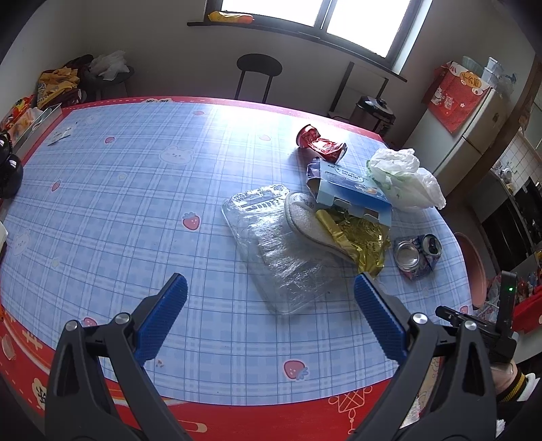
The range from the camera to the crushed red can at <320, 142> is 41.5 cm.
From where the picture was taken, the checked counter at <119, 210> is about 25.7 cm away.
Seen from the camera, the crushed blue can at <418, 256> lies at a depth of 30.5 cm.
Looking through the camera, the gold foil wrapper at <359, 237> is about 26.4 cm away.
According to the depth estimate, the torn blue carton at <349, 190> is 26.6 cm from the camera.
